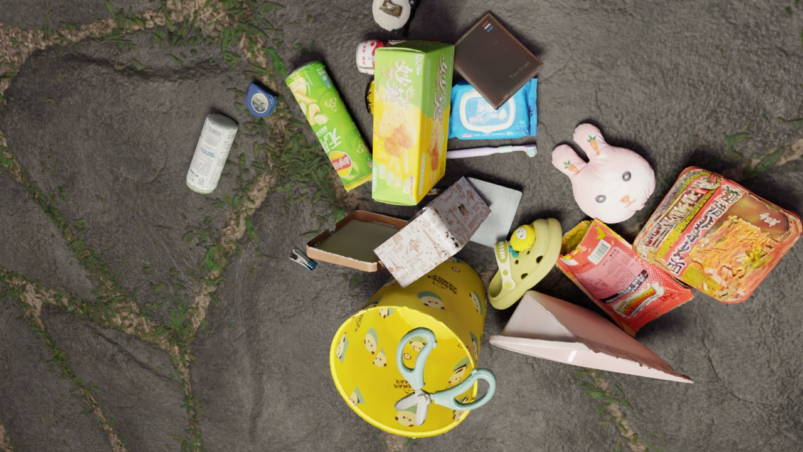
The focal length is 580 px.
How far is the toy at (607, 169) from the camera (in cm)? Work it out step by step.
Endpoints: (555, 147), (644, 206)
Actual size ≈ 16.6 cm
Size in pixels = √((644 − 555)² + (206 − 147)²) = 107 px
Depth = focal length × actual size / size in pixels = 580 × 16.6 / 107 = 90.0 cm
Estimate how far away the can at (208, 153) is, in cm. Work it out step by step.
Endpoints: (224, 115), (198, 193)
Actual size ≈ 15.3 cm
Size in pixels = √((224 − 198)² + (193 − 115)²) = 82 px
Depth = focal length × actual size / size in pixels = 580 × 15.3 / 82 = 108.2 cm
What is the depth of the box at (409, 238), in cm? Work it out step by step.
Endpoints: (332, 263), (465, 178)
Actual size ≈ 25.8 cm
Size in pixels = √((465 − 332)² + (263 − 178)²) = 158 px
Depth = focal length × actual size / size in pixels = 580 × 25.8 / 158 = 94.7 cm
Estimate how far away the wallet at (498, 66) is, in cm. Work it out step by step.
Endpoints: (465, 32), (521, 87)
Actual size ≈ 11.8 cm
Size in pixels = √((521 − 465)² + (87 − 32)²) = 78 px
Depth = focal length × actual size / size in pixels = 580 × 11.8 / 78 = 87.7 cm
